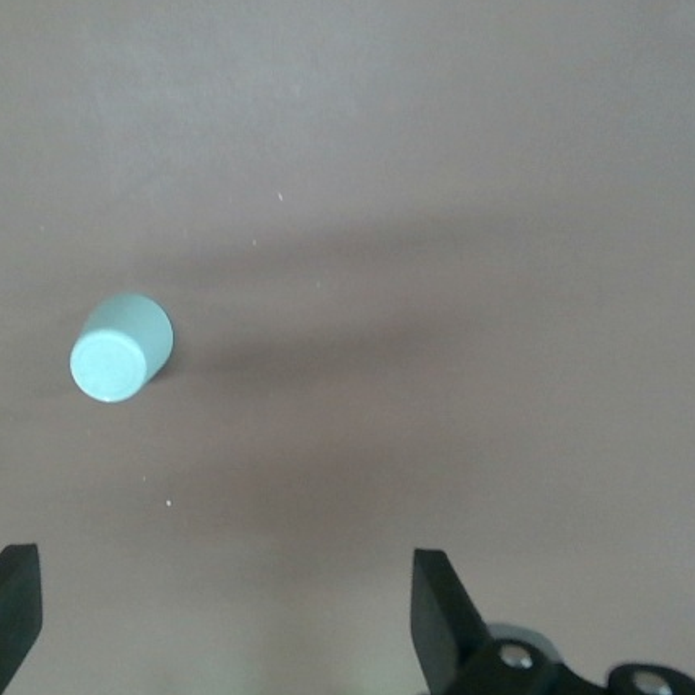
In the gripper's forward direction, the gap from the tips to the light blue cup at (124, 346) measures 29.8 centimeters.
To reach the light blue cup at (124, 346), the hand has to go left.
